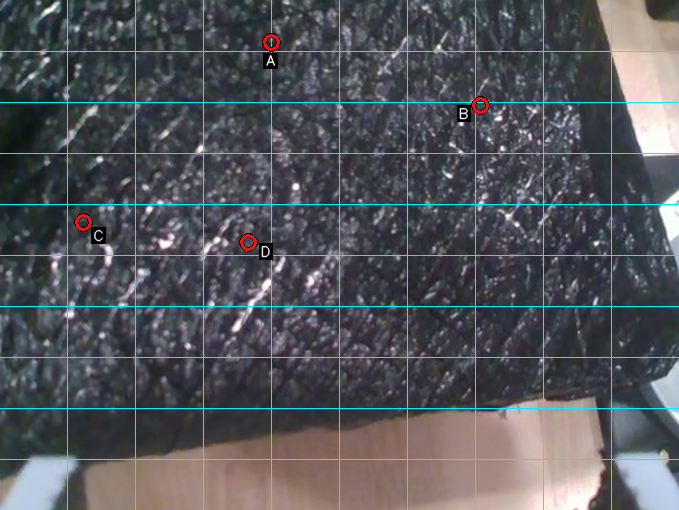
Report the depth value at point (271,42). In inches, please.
9.5in
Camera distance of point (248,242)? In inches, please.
8.7in
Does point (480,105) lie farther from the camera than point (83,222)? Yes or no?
Yes
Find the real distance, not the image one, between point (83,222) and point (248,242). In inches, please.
1.6in
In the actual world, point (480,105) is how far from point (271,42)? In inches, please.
2.5in
